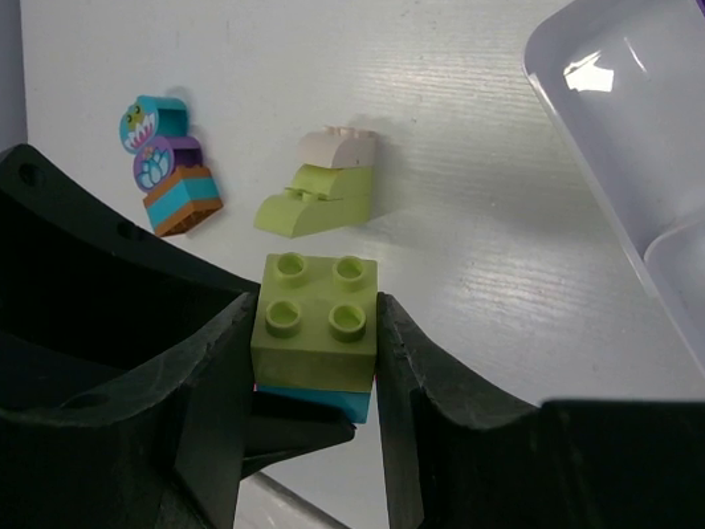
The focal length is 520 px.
The picture puts the spot at (93, 15) at a depth of 50.6 centimeters.
The picture puts the spot at (221, 273) at a depth of 17.2 centimeters.
The picture puts the spot at (406, 61) at a depth of 31.9 centimeters.
The picture puts the spot at (422, 528) at a depth of 7.0 centimeters.
The picture puts the spot at (220, 175) at a depth of 43.7 centimeters.
